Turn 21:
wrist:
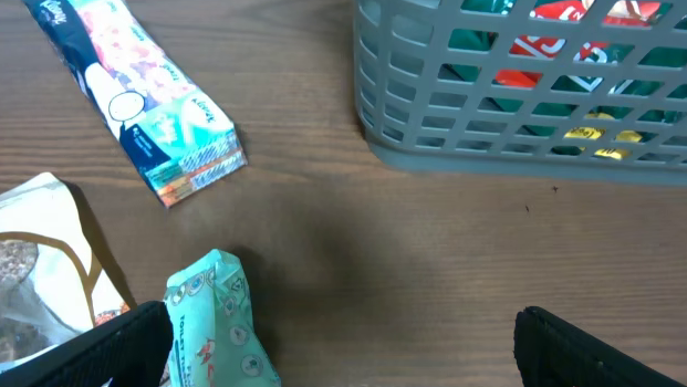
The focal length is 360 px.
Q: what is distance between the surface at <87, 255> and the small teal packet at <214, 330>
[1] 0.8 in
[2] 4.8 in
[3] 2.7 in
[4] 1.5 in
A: [2]
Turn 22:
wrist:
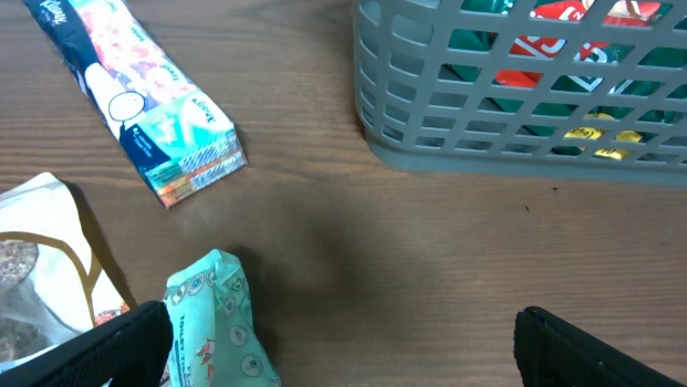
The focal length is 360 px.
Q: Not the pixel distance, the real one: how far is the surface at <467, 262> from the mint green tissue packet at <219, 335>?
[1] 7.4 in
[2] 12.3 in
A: [1]
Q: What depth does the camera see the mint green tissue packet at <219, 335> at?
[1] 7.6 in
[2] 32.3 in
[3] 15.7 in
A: [1]
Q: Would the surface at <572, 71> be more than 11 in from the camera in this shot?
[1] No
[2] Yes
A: [1]
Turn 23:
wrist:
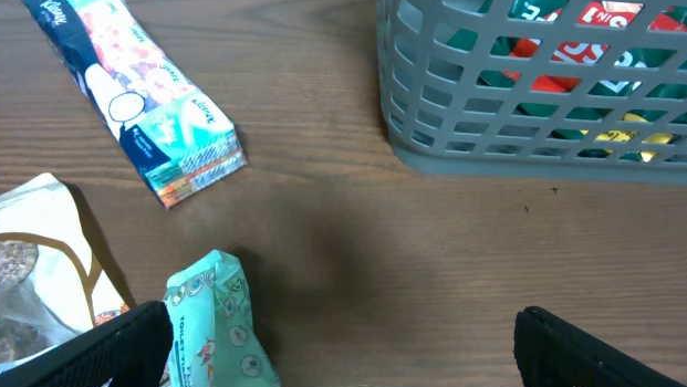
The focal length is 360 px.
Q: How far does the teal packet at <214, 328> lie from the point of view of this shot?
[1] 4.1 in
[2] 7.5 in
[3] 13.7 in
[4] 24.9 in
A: [2]
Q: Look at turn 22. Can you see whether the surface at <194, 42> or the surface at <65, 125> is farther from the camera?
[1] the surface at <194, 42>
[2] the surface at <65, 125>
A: [1]
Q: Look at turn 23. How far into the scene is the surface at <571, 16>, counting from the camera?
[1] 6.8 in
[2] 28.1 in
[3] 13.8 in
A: [1]
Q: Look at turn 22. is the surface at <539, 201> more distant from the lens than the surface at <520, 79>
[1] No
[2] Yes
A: [2]
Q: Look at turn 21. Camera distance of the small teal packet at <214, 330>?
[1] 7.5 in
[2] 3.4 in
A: [1]
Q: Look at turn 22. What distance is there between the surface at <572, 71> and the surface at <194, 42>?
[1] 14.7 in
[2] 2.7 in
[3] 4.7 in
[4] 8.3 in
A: [1]
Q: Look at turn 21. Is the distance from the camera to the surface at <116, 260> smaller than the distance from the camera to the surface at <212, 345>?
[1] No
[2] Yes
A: [1]
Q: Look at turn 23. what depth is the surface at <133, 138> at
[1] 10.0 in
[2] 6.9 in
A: [1]
